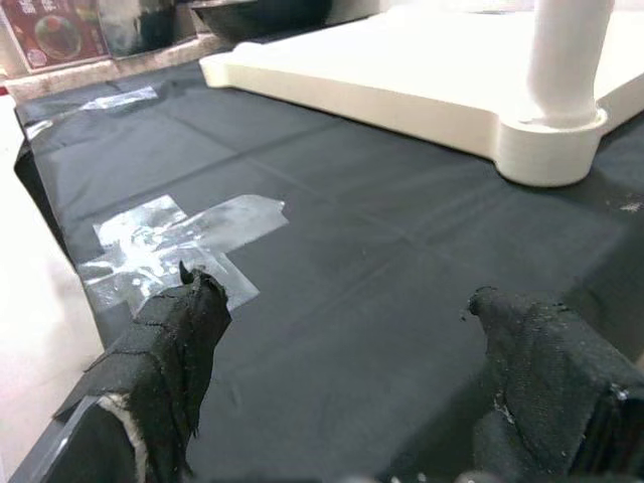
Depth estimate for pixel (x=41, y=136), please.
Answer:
I'd estimate 0.489 metres.
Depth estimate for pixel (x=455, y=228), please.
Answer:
I'd estimate 0.226 metres.
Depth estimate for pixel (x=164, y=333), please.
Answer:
I'd estimate 0.073 metres.
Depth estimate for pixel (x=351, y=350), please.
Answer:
I'd estimate 0.165 metres.
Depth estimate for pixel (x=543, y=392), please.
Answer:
I'd estimate 0.073 metres.
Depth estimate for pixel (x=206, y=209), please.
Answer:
I'd estimate 0.282 metres.
